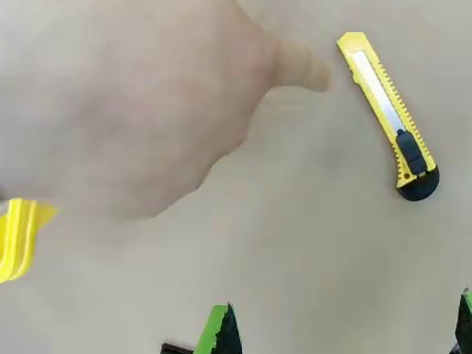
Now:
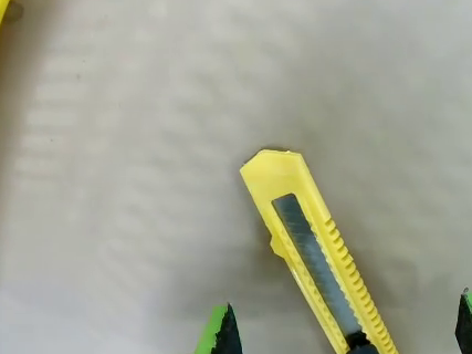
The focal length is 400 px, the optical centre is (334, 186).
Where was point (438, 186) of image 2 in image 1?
[429, 47]
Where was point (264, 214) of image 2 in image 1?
[348, 59]
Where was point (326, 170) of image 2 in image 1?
[376, 42]
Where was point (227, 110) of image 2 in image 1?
[329, 17]
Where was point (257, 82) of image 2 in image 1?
[342, 5]
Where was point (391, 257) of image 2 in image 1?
[413, 85]
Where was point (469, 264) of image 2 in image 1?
[454, 89]
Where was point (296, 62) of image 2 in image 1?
out of view
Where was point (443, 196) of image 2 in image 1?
[433, 52]
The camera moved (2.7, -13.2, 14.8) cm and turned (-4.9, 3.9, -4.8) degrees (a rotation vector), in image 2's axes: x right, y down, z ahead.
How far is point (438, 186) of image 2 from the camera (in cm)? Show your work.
Same point in image 1: (429, 47)
Lens distortion: too large to triangulate
Estimated depth ≈ 15.1 cm
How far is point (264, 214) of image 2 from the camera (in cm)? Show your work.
Same point in image 1: (348, 59)
Lens distortion: too large to triangulate
Estimated depth ≈ 14.4 cm
